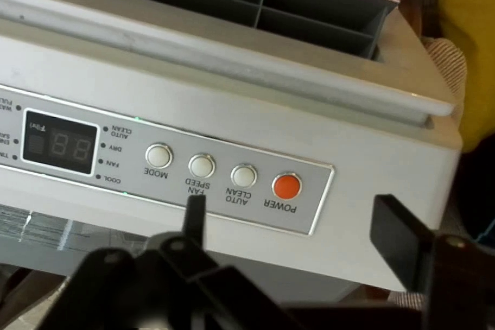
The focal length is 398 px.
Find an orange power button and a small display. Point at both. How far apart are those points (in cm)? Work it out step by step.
Orange power button: pixel (287, 187), depth ≈ 23.7 cm
Small display: pixel (59, 141), depth ≈ 22.8 cm
Offset in the image plane ≈ 13.5 cm
Depth offset = 23.7 − 22.8 = 0.9 cm
Distance = √(offset in the image plane² + depth offset²) = √(13.5² + 0.9²) = 13.5 cm
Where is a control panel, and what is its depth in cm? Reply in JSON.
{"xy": [237, 148], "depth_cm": 23.0}
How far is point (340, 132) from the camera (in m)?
0.227
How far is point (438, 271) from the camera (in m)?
0.099
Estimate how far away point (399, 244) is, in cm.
14.1
